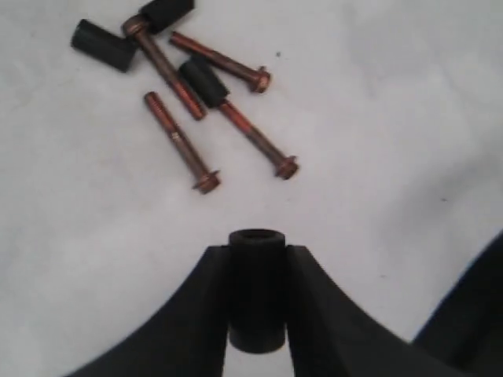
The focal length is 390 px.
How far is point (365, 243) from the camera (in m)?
0.313
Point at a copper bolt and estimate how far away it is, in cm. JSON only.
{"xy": [208, 182], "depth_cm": 24.7}
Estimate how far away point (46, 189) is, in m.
0.219
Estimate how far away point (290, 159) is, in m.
0.279
